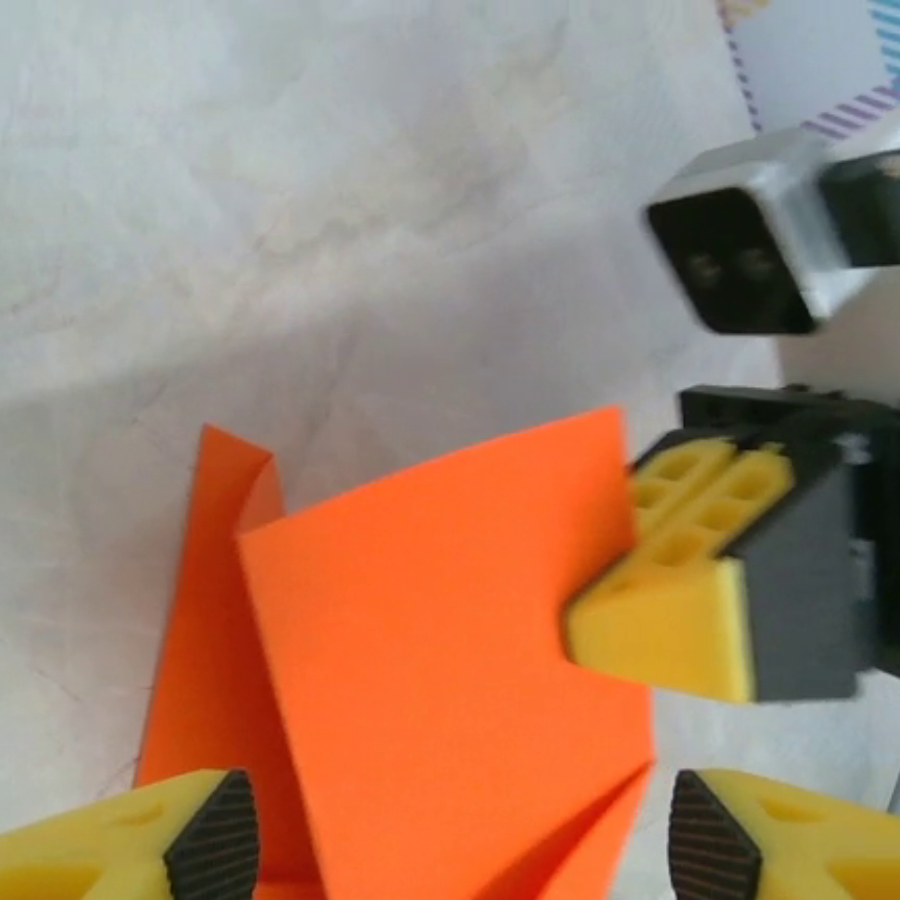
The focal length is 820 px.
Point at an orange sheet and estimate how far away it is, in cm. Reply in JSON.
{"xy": [451, 776], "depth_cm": 15.9}
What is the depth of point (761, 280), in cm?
18.7
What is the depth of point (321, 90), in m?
0.236
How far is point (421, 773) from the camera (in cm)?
15.5
